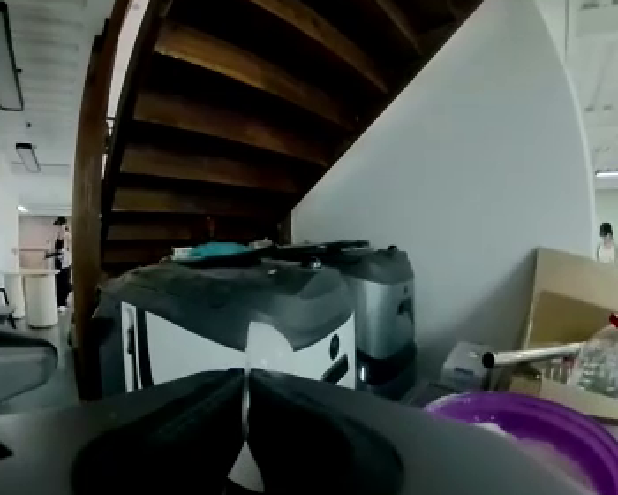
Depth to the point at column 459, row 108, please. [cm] 119.1 centimetres
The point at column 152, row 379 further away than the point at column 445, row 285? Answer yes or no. no
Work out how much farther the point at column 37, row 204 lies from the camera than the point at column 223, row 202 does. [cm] 101.4 centimetres
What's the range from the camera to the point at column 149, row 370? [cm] 43.3 centimetres
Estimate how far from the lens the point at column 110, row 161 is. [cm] 88.7 centimetres
